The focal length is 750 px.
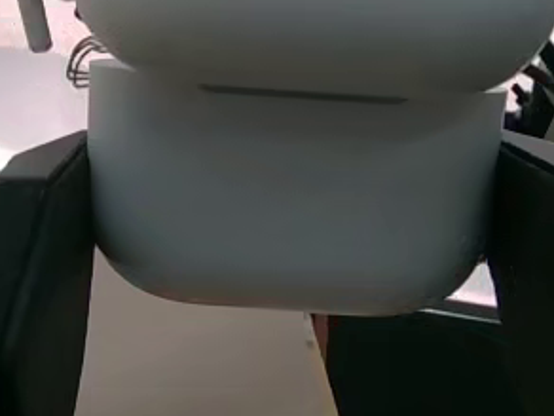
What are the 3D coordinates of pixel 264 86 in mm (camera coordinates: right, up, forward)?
(-1, 14, 83)

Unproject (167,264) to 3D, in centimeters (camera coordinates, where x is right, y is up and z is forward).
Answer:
(-1.3, -0.7, 9.1)

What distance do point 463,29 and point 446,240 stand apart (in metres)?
0.026

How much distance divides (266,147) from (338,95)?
10 mm

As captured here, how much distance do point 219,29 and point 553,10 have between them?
1.40 inches

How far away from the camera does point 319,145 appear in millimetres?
87

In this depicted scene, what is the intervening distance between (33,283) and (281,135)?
0.034 metres

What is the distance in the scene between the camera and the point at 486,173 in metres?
0.094

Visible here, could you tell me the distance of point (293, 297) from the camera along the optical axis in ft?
0.300

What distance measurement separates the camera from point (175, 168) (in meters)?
0.088

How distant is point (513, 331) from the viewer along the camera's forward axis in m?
0.094

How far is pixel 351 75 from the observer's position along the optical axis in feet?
0.262

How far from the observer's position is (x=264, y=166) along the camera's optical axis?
0.087m

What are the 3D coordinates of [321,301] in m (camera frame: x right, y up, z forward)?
(0.005, -0.011, 0.092)

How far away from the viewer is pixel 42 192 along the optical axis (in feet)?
0.262

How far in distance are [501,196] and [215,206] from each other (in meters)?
0.036

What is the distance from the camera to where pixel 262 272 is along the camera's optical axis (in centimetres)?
9.0
